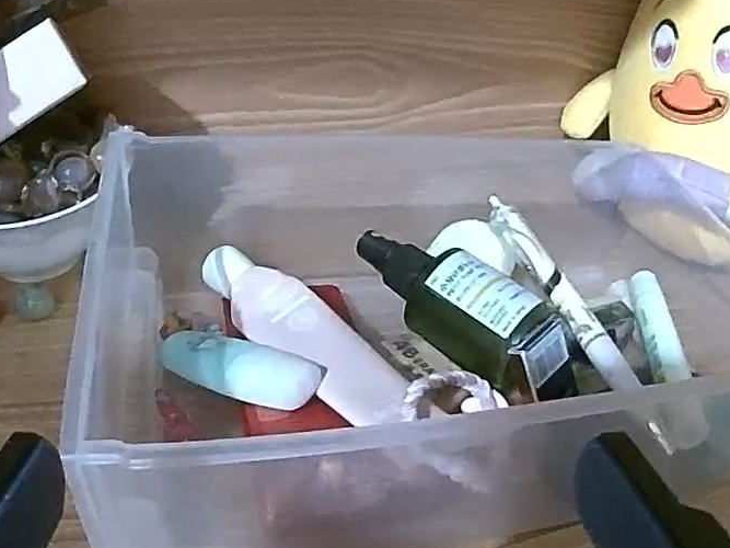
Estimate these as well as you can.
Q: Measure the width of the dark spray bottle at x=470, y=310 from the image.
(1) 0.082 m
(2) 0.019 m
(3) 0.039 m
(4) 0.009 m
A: (3)
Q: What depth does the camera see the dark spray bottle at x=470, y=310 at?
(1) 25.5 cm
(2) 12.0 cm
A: (1)
